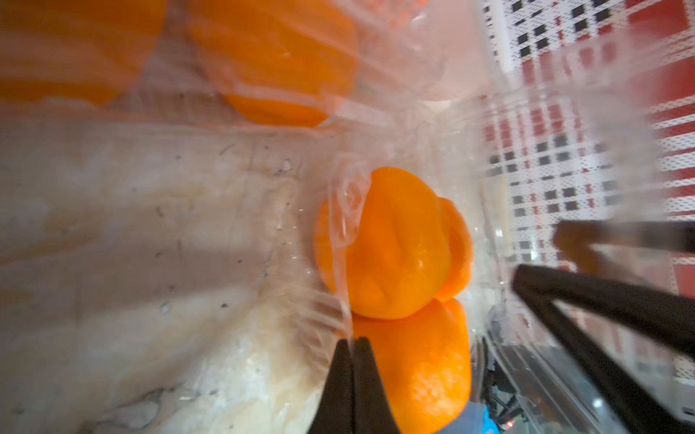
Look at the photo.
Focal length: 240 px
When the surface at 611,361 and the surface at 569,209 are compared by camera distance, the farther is the surface at 569,209.
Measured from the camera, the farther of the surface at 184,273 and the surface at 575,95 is the surface at 575,95.
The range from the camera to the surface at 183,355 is 9.6 cm.
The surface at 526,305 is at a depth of 10.5 cm.
